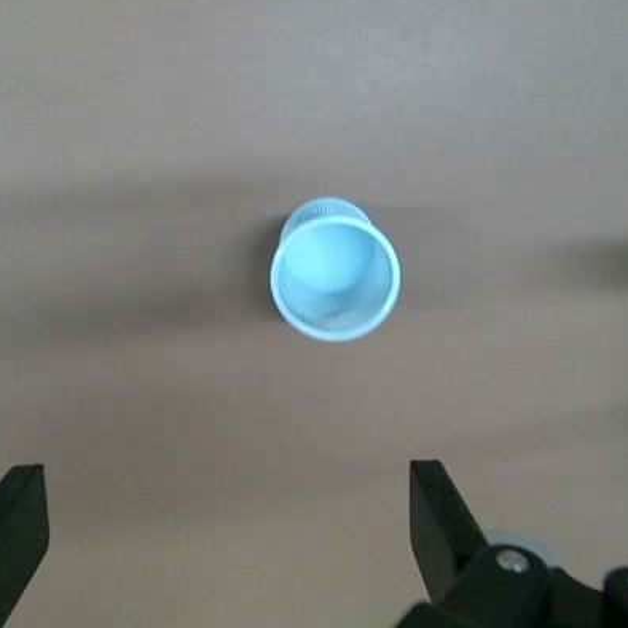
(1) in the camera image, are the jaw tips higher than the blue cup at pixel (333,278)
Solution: No
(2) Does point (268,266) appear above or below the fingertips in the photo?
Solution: Above
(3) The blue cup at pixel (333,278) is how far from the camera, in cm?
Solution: Approx. 51.3 centimeters
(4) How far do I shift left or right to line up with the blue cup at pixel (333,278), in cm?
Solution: 6.7 centimeters right
